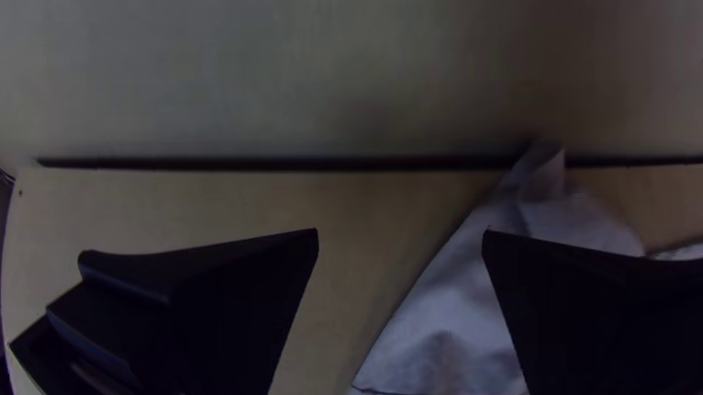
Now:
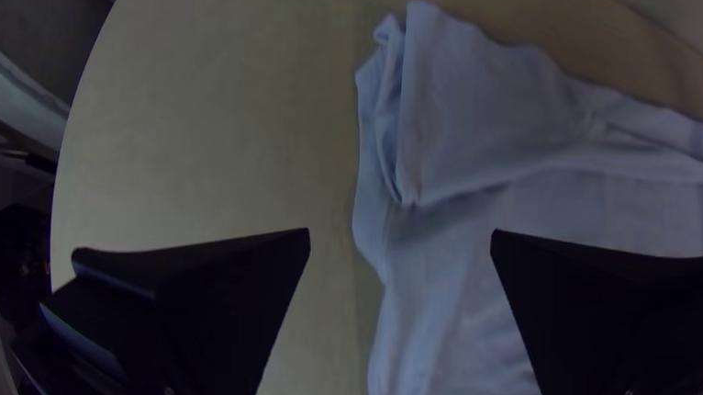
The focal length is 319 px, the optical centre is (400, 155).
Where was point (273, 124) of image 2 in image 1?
out of view
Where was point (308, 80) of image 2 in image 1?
out of view
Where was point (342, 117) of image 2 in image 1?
out of view
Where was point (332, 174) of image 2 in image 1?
out of view
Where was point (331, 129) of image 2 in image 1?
out of view
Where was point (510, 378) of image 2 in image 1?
out of view
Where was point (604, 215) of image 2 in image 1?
out of view
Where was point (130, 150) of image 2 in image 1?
out of view
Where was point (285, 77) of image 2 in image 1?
out of view
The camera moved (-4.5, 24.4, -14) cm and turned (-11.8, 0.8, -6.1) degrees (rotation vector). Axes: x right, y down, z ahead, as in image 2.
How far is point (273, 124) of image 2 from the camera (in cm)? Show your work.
Match in image 1: out of view, so can't triangulate
Depth ≈ 23.1 cm
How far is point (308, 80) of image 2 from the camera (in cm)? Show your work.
Match in image 1: out of view, so can't triangulate
Depth ≈ 24.7 cm
